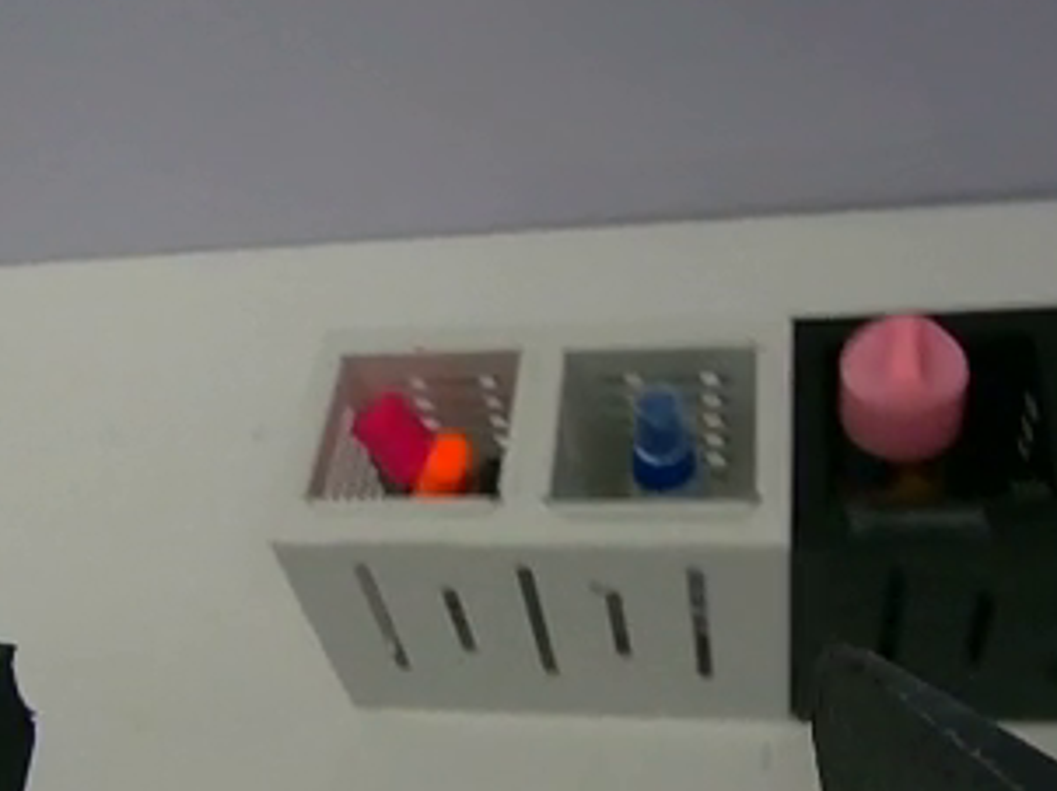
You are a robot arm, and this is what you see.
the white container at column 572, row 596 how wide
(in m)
Looks like 0.184 m.
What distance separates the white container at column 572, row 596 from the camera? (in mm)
I'd estimate 509 mm.
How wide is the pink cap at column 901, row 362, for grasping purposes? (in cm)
Somewhere near 4.0 cm.
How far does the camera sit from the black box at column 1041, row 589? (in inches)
It's about 18.3 in away.
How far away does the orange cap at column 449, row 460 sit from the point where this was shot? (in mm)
The orange cap at column 449, row 460 sits about 527 mm away.
